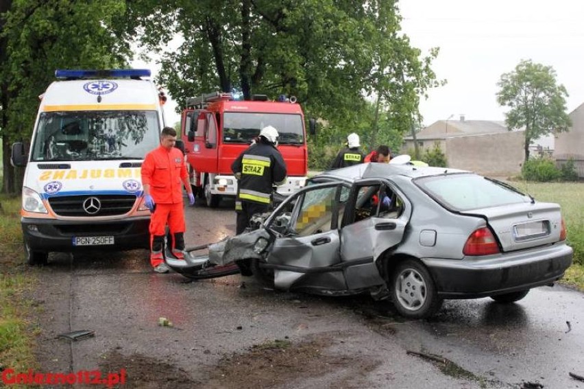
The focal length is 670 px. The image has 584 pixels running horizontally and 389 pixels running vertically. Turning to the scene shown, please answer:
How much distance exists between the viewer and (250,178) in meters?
9.16

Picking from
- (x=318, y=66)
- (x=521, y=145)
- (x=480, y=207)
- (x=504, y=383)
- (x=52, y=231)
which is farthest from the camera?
(x=521, y=145)

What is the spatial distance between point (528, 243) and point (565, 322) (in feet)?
3.17

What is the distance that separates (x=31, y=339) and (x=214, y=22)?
23.2 meters

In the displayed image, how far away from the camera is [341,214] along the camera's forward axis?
692cm

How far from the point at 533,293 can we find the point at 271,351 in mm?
3625

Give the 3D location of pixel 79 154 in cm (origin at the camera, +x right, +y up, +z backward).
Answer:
(-307, 58, -969)

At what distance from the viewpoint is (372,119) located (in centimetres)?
3044

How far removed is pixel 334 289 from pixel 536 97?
57.9 m

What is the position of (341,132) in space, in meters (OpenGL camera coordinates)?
(2.12, 2.69, -28.98)

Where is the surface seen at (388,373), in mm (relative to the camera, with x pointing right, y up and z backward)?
(712, -1313, -4930)

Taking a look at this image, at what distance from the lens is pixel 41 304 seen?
7.26 m

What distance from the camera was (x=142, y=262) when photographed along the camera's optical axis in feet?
32.2

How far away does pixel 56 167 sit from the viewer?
30.5 ft

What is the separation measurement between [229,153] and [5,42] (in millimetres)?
6485

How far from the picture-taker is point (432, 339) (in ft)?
18.9

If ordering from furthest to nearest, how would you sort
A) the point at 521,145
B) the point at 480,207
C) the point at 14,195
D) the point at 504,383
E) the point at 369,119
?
the point at 521,145 → the point at 369,119 → the point at 14,195 → the point at 480,207 → the point at 504,383

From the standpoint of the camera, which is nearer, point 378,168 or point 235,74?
point 378,168

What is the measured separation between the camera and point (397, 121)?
27.1 meters

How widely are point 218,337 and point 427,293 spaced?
6.28 feet

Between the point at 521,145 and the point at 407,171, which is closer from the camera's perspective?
the point at 407,171

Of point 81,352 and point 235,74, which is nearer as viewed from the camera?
point 81,352

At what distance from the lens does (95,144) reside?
982 cm
